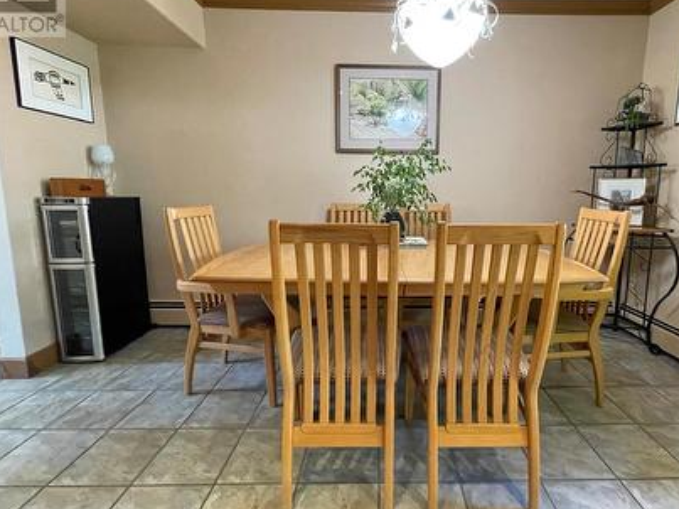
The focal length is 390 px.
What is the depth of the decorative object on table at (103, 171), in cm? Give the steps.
Edge pixels: (102, 143), (108, 194)
Physical size ≈ 36.4 cm
Apparent size = √((108 − 102)² + (194 − 143)²) = 51 px
Distance = focal length × physical size / apparent size = 390 × 36.4 / 51 = 278.4 cm
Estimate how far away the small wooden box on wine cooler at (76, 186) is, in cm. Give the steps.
Edge pixels: (46, 187), (106, 187)
Physical size ≈ 36.7 cm
Apparent size = 106 − 46 = 60 px
Distance = focal length × physical size / apparent size = 390 × 36.7 / 60 = 238.6 cm
